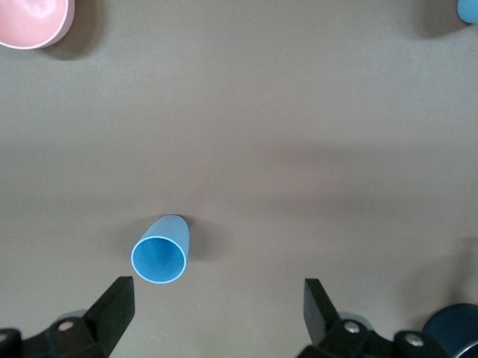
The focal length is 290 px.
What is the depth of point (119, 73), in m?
0.435
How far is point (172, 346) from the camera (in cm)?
59.1
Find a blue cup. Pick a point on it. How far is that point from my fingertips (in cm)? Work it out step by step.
Where the fingertips would meet: at (221, 285), depth ≈ 16.4 cm
Blue cup: at (160, 253), depth ≈ 48.0 cm
Ahead = object depth − fingertip depth = 48.0 − 16.4 = 31.6 cm
Right of the fingertips ≈ -12.3 cm
Down from the fingertips ≈ 6.2 cm
Total distance = √(ahead² + right² + down²) = √(31.6² + (-12.3)² + 6.2²) = 34.5 cm
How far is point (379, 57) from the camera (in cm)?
43.8
